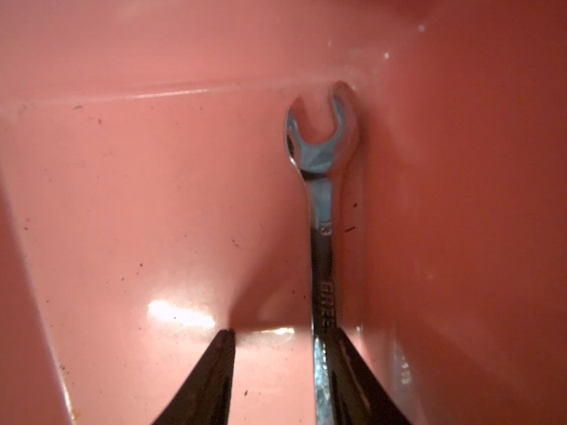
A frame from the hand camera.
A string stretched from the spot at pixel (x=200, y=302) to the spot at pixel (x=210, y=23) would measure 0.10 m.
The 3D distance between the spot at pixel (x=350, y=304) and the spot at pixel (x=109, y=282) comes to 0.10 m.
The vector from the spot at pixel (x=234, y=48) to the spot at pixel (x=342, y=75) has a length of 0.04 m.
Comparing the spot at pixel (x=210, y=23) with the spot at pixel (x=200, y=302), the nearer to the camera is the spot at pixel (x=210, y=23).
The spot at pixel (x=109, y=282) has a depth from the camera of 0.10 m.
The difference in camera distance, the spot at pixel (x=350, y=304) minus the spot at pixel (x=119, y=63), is 0.03 m.
